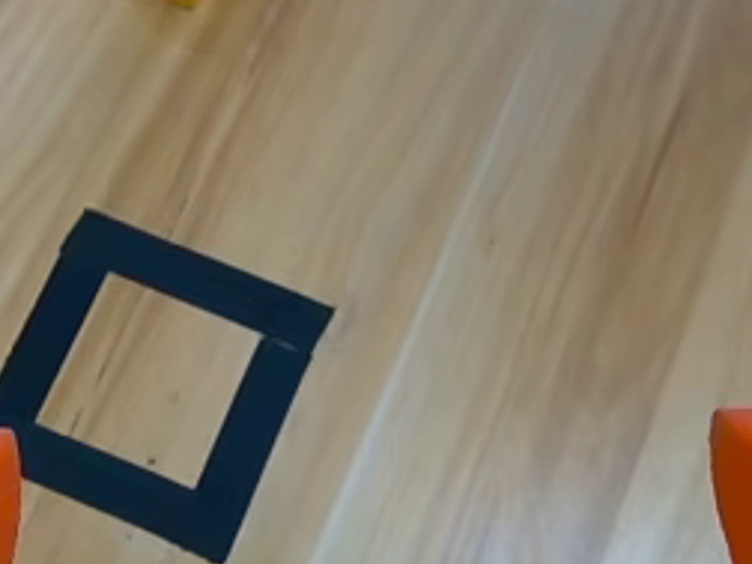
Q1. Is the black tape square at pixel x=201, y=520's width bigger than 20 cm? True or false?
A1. False

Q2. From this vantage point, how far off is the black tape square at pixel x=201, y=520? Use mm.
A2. 408

